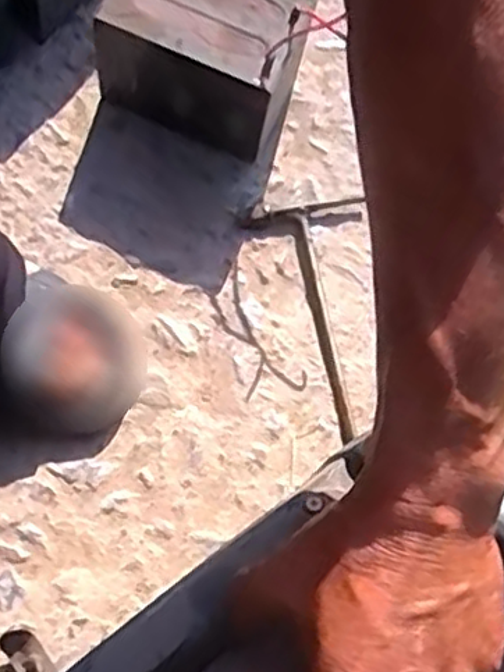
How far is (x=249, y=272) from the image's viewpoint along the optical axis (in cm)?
71.0

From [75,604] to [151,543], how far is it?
73mm

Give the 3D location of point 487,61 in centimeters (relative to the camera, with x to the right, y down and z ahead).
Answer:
(7.7, -8.8, 28.0)

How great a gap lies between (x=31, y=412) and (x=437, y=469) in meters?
0.398

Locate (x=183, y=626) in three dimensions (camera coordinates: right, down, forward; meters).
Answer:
(-0.034, 0.143, 0.386)

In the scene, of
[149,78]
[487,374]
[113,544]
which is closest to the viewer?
[487,374]

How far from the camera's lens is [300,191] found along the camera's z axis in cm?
74.4

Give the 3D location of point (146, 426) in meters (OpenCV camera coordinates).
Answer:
(-0.085, 0.073, 0.650)

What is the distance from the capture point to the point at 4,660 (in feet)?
1.866

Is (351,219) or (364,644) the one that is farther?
(351,219)

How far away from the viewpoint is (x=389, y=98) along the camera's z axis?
0.315 meters

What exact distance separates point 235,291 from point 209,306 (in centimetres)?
2.7

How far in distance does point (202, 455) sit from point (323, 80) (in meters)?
0.376

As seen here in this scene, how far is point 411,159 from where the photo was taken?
307 millimetres

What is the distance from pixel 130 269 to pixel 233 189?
0.118 meters

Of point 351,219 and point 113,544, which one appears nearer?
point 113,544

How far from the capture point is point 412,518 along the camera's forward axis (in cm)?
32.0

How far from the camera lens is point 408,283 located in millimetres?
314

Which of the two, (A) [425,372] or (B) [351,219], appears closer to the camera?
(A) [425,372]

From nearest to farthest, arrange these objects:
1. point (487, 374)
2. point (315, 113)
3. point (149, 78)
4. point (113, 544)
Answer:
point (487, 374)
point (113, 544)
point (149, 78)
point (315, 113)

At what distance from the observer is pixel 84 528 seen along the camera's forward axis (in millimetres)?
614

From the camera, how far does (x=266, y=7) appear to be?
67.7 cm

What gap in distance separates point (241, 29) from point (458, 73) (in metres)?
0.412
